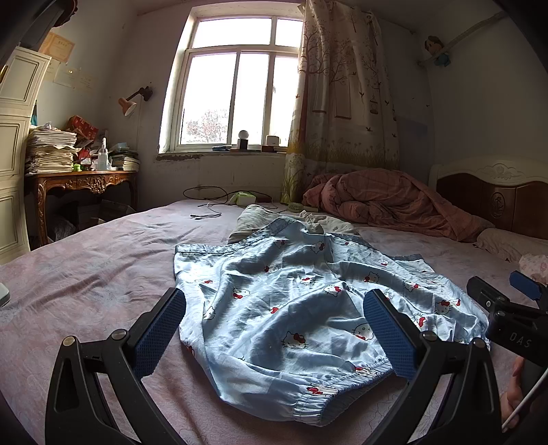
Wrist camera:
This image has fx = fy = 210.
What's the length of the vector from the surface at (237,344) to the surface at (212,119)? ~1.655 m
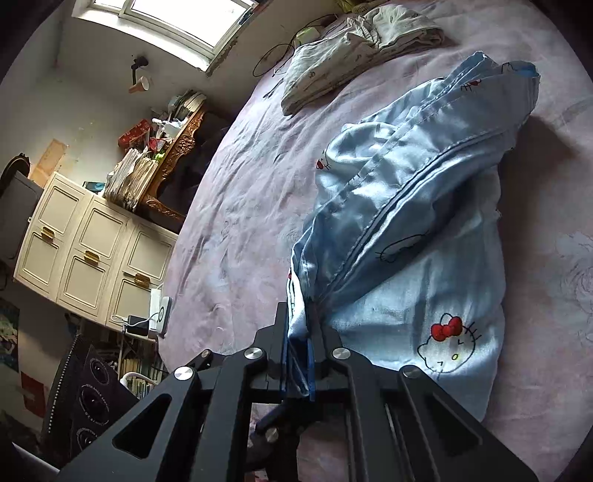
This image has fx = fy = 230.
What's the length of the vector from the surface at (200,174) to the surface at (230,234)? ~1.371 m
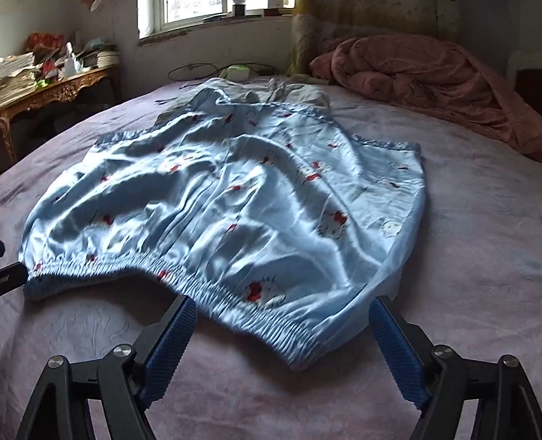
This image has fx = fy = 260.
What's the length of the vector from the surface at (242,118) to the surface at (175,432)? ~0.409 m
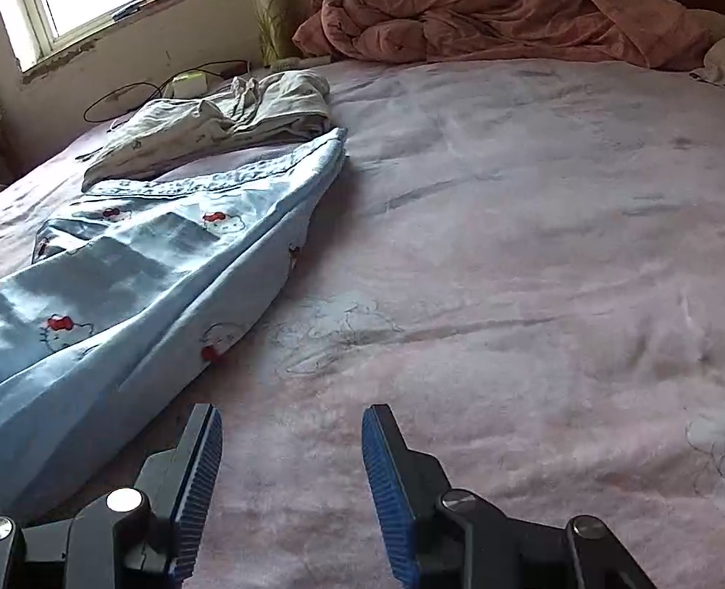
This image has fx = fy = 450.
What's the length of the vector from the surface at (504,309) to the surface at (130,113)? ~1.424 m
